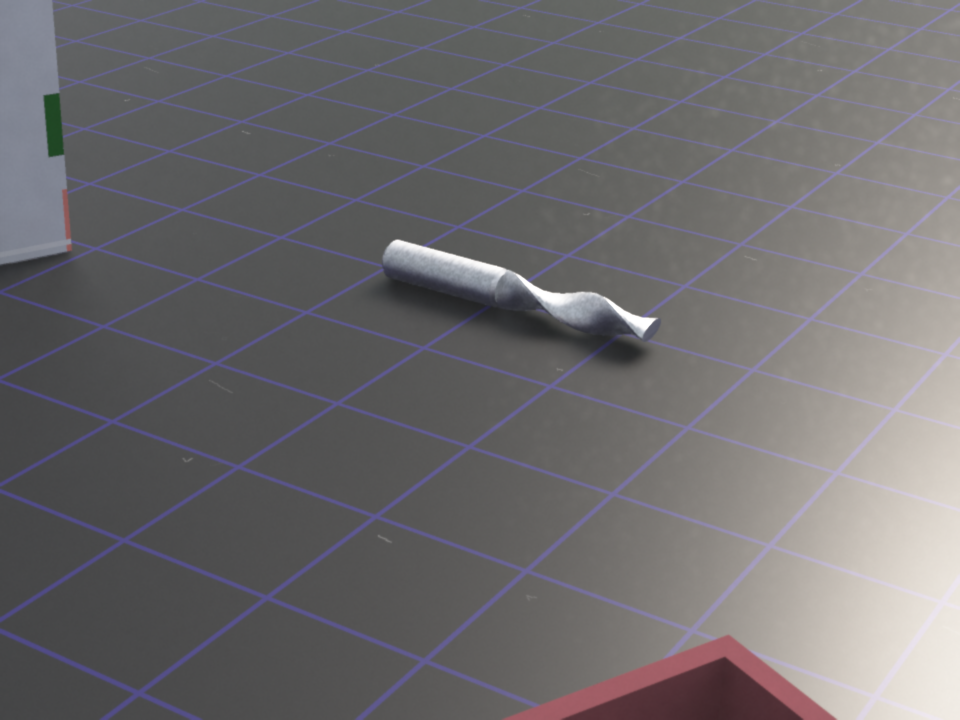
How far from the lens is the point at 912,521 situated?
0.43 metres

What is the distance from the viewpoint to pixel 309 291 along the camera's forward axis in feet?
1.79

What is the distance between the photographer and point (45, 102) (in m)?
0.54

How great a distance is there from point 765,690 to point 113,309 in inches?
10.84

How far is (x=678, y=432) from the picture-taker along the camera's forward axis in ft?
1.54

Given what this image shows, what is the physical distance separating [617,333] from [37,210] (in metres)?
0.18

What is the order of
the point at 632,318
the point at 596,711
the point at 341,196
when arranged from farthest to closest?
the point at 341,196, the point at 632,318, the point at 596,711

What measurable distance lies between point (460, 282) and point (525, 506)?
119 mm

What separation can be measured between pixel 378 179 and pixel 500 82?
12.7 centimetres

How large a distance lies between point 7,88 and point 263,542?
0.19 m

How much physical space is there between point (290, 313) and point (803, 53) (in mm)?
351

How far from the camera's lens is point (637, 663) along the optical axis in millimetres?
377

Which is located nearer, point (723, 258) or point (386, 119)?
point (723, 258)

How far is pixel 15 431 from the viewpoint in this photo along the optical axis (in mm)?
460

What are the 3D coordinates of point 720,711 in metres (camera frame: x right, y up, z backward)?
(0.045, -0.065, -0.330)

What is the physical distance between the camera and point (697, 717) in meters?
0.33

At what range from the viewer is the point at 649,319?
513 mm

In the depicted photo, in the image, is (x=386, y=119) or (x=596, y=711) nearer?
(x=596, y=711)

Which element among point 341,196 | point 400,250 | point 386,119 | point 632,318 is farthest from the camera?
point 386,119

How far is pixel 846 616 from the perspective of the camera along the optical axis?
395mm

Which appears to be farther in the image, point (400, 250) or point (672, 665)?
point (400, 250)

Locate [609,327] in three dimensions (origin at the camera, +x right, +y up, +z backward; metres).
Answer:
(0.038, 0.009, -0.517)

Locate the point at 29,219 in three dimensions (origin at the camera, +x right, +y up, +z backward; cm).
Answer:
(-14.0, 4.4, -55.4)
